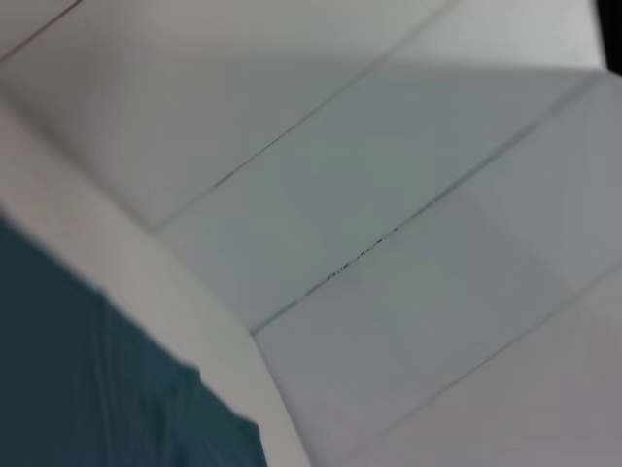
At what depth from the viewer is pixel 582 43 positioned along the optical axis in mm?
1271

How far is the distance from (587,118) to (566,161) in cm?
11.5

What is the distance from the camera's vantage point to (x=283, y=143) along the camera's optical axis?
44.15 inches

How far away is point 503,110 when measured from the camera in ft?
4.197

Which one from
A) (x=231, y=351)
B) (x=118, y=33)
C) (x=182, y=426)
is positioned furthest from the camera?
(x=231, y=351)

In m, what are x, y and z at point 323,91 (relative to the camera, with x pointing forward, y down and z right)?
(1.101, -0.270, 0.034)

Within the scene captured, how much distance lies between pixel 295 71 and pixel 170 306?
1.546ft

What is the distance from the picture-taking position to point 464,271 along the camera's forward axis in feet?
3.952

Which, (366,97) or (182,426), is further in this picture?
(366,97)

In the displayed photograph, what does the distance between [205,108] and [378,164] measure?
15.33 inches

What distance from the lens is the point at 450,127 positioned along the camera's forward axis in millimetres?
1249

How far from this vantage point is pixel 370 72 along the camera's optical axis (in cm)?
111.9

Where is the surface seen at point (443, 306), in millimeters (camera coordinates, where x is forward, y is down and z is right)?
(1181, 138, 276)

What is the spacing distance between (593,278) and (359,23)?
625 mm

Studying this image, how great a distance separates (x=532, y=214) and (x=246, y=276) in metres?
0.599

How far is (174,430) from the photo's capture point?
59.7cm

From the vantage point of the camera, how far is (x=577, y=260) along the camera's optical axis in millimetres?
1114

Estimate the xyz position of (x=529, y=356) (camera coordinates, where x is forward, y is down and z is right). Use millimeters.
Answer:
(1054, 210, 396)

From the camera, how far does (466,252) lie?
4.019ft

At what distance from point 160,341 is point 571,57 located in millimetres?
1053

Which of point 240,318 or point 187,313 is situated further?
point 240,318

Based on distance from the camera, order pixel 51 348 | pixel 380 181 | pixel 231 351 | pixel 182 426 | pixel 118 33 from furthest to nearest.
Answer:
pixel 380 181
pixel 231 351
pixel 118 33
pixel 182 426
pixel 51 348

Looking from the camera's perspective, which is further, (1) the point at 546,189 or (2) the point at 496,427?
(1) the point at 546,189
